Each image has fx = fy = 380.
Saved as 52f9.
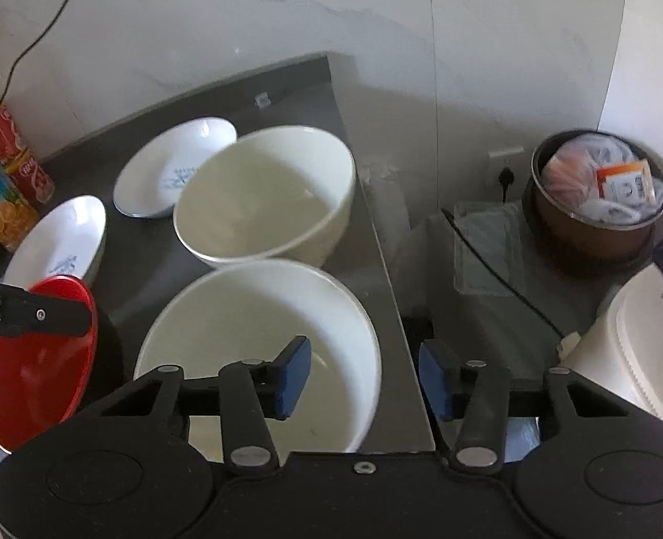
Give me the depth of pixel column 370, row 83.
55.1 centimetres.
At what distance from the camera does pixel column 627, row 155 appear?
44.8 centimetres.
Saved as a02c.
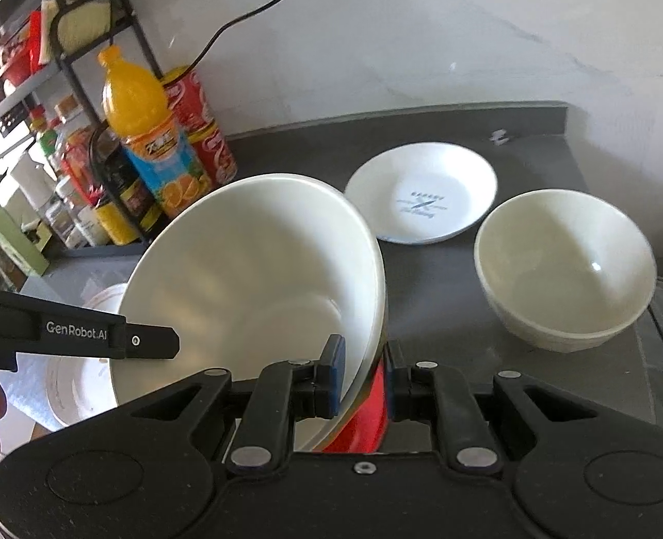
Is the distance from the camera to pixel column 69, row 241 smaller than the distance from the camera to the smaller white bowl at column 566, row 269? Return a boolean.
False
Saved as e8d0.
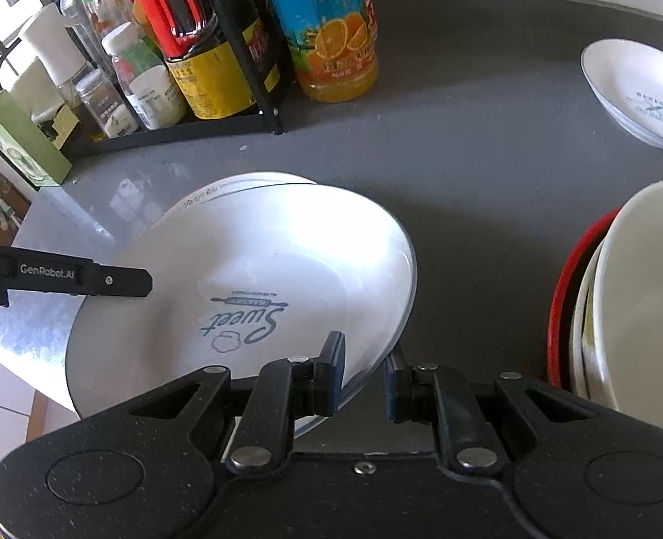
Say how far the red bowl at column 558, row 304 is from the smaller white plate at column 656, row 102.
32.3 centimetres.
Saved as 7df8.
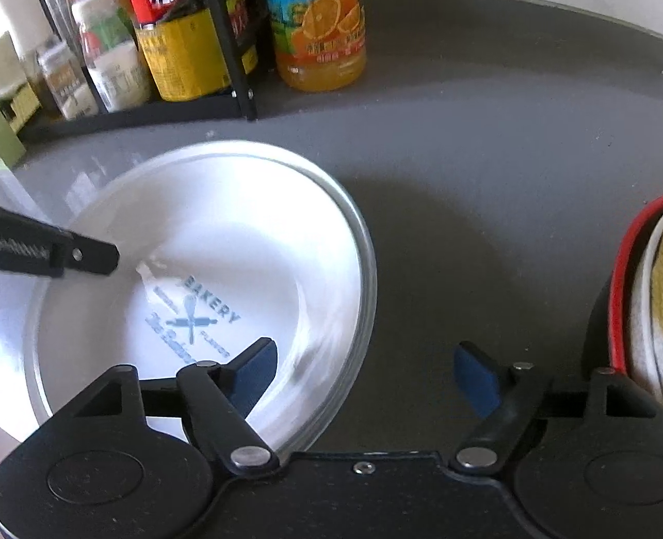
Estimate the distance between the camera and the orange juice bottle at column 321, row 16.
25.5 centimetres.
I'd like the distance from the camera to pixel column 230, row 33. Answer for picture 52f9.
45.8 centimetres.
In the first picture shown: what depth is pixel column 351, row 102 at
57.6 centimetres.
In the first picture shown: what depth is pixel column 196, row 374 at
25.3 centimetres.
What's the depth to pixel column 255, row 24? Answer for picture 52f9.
45.2 centimetres.
